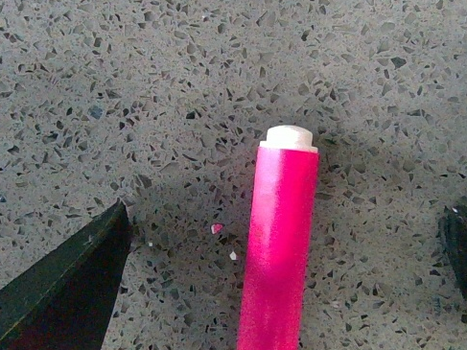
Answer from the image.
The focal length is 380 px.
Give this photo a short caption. Pink stick on a speckled surface
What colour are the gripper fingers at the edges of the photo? Black
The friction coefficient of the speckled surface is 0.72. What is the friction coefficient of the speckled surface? The friction coefficient of the speckled surface is 0.72.
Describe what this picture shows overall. A bright pink cylindrical object with a pale tip lies on a grey speckled surface, running off the bottom of the photo. Dark gripper fingers show at the left and right edges. A few tiny pink specks are on the surface beside the object.
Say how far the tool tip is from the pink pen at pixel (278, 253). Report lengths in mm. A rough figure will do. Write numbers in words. thirteen millimetres
